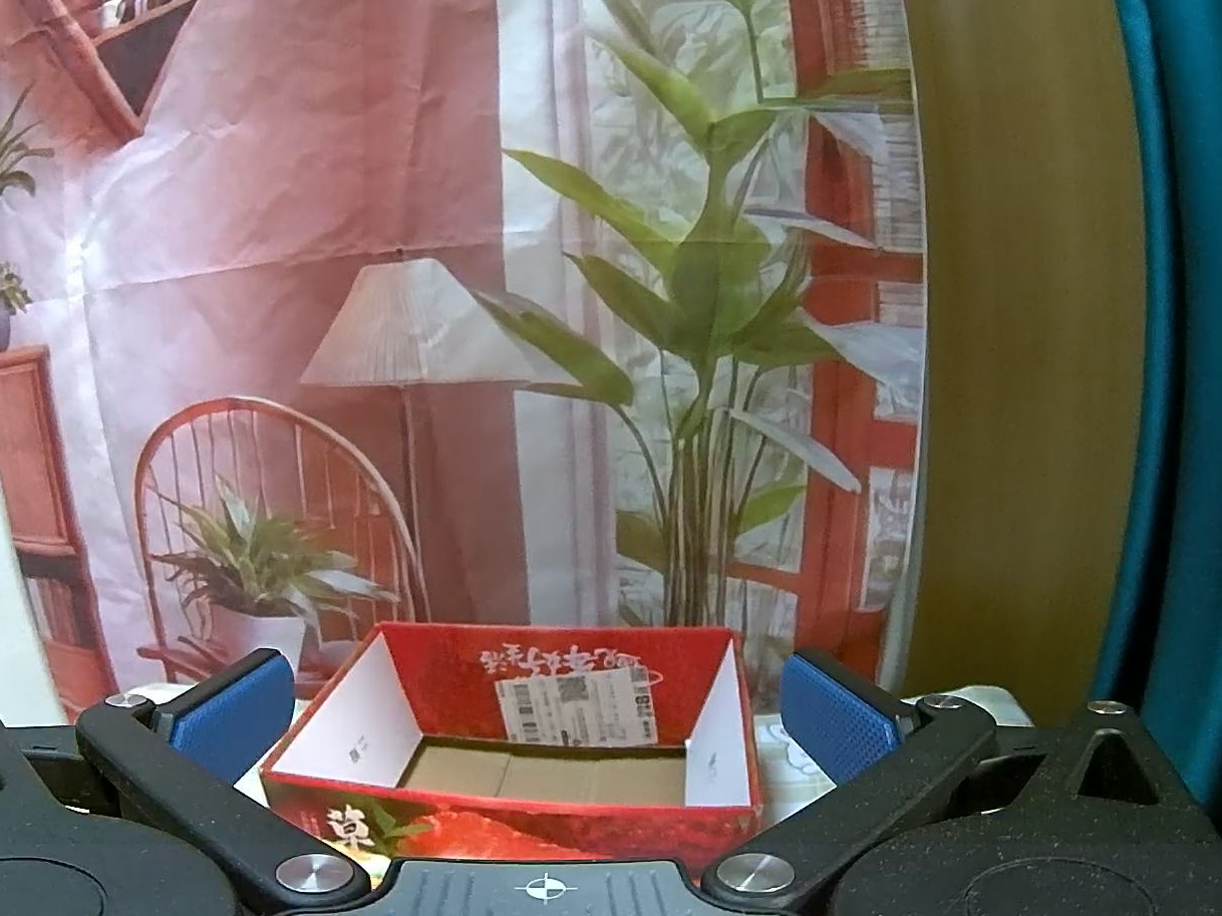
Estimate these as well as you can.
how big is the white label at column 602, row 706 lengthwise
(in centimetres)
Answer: Roughly 13.0 cm
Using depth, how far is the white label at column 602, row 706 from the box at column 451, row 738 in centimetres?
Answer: Roughly 14.5 cm
